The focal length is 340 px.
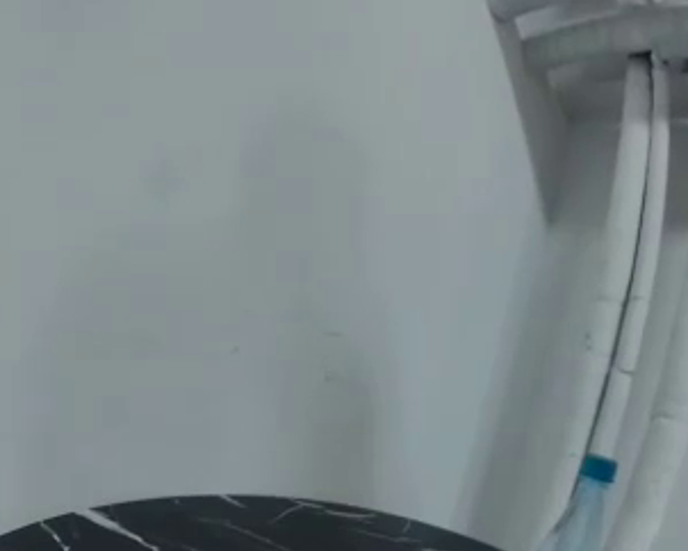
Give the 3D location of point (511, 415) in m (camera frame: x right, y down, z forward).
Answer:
(0.464, 0.375, 0.826)

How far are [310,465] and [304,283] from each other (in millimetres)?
309

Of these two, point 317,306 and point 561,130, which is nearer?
point 317,306

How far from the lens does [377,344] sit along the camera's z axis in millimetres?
629

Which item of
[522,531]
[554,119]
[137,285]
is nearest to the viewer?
[137,285]

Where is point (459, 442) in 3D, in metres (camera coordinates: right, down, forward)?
(0.281, 0.411, 0.753)

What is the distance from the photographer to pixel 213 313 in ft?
1.590

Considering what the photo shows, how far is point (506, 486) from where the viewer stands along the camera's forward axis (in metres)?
0.750

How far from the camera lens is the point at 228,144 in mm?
507

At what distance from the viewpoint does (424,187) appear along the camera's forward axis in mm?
707

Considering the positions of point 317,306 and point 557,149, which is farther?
point 557,149

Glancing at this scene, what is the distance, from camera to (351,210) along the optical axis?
0.615 meters

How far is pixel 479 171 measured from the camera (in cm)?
80.7

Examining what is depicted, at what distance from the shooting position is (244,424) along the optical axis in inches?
19.29

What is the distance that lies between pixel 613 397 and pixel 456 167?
0.591 meters

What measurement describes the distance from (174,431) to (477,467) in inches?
30.29

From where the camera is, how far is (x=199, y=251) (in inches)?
18.90

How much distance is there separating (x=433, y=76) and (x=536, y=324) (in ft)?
2.265

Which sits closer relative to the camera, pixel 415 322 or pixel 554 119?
pixel 415 322

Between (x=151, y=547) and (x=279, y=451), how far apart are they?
0.249 metres

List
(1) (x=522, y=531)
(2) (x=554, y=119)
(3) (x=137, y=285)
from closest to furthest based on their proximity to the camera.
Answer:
(3) (x=137, y=285)
(1) (x=522, y=531)
(2) (x=554, y=119)

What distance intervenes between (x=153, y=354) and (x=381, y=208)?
1.426 feet

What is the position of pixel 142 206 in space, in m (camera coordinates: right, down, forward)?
(-0.253, -0.097, 0.444)
